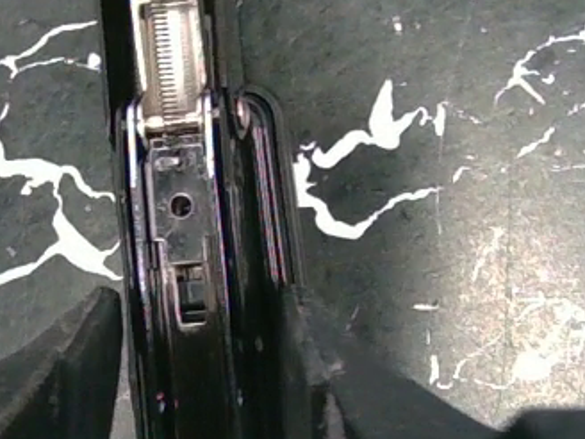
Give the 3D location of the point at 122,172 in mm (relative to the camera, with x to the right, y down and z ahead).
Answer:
(-32, -9, 141)

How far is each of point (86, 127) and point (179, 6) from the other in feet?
0.144

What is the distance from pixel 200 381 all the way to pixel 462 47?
0.084m

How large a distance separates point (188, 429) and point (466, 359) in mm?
59

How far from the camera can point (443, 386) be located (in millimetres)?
160

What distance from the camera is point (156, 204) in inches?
5.43

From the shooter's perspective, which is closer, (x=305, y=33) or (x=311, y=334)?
(x=311, y=334)

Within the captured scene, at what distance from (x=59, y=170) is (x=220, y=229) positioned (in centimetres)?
5.2

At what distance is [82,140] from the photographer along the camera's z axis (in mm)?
168

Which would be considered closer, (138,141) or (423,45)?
(138,141)

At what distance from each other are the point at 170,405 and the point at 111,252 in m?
0.043

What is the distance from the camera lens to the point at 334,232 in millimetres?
162

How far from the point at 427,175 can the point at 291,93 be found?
3.3cm

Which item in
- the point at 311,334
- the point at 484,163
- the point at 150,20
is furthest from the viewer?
the point at 484,163

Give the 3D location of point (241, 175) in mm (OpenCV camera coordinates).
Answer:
(-10, -8, 141)

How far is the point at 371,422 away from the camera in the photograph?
3.18 inches

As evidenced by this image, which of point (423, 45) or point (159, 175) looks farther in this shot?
point (423, 45)

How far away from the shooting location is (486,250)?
6.24 inches

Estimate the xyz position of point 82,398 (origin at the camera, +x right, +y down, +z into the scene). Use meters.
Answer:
(-0.031, 0.026, 0.111)

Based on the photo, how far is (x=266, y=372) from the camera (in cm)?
14.1

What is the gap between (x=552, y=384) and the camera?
6.21 inches

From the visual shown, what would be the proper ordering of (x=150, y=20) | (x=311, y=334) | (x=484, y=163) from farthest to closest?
(x=484, y=163) > (x=150, y=20) > (x=311, y=334)

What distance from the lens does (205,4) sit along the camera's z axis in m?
0.138
